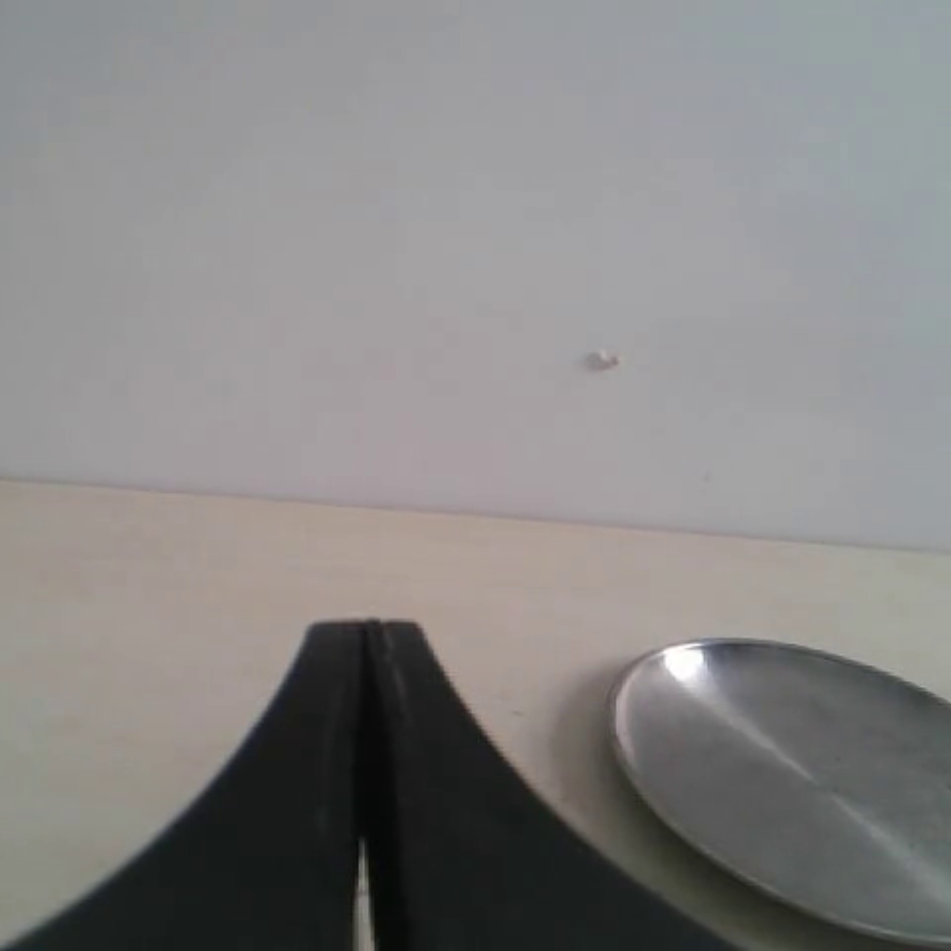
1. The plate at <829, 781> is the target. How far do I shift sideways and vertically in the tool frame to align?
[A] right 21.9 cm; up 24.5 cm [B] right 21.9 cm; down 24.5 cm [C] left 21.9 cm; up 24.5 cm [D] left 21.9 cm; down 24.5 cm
B
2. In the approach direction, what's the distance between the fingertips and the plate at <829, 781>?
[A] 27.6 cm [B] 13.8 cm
A
